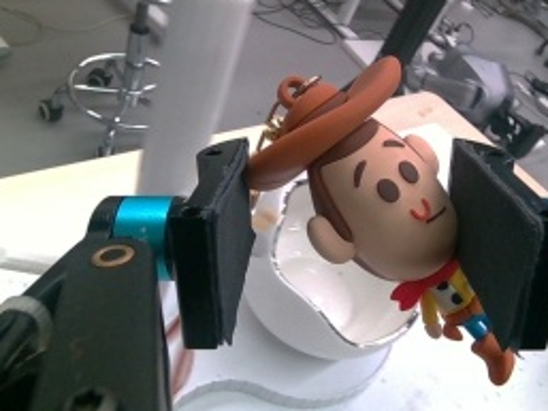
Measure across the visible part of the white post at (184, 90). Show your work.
True size: about 1.9 cm
Edges: (156, 85), (225, 99)
Size in the image = sqrt((225 - 156)^2 + (99 - 85)^2) = 70 px
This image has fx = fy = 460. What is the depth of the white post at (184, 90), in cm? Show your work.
Distance from the camera = focal length * true size / size in the image = 460 * 1.9 / 70 = 12.5 cm
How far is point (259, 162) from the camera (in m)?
0.109
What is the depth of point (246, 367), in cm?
30.0
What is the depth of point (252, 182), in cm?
11.0
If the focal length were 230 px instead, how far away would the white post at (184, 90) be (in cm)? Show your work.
Distance from the camera = focal length * true size / size in the image = 230 * 1.9 / 70 = 6.2 cm
